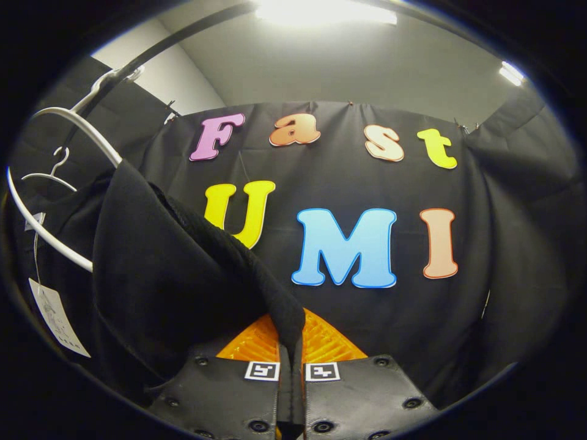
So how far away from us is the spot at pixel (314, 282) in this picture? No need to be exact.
Maybe 59 cm.
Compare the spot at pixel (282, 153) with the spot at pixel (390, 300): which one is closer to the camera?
It looks like the spot at pixel (390, 300) is nearer.
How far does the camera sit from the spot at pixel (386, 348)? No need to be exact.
49 cm.
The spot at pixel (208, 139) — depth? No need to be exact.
Close to 82 cm.
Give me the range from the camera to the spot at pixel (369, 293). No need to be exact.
Maybe 56 cm.
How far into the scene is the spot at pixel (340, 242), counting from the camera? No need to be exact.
62 cm.
